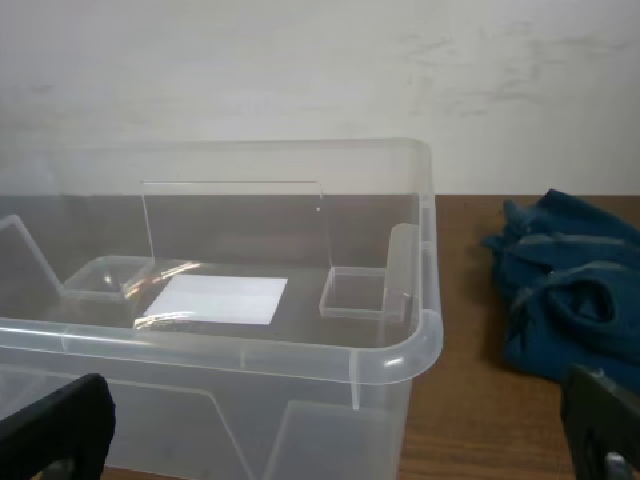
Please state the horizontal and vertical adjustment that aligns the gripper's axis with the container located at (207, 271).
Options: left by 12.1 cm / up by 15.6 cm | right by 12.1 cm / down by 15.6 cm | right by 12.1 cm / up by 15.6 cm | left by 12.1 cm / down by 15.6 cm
left by 12.1 cm / down by 15.6 cm
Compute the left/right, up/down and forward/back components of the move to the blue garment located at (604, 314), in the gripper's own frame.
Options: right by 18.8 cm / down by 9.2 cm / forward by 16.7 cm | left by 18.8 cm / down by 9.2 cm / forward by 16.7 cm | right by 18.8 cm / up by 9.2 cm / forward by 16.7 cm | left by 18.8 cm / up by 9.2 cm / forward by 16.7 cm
right by 18.8 cm / down by 9.2 cm / forward by 16.7 cm
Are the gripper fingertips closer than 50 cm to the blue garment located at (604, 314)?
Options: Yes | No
Yes
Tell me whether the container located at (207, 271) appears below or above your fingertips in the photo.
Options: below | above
above
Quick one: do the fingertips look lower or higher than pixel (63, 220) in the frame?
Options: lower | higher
lower
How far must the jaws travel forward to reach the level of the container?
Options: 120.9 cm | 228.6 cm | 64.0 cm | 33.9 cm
33.9 cm
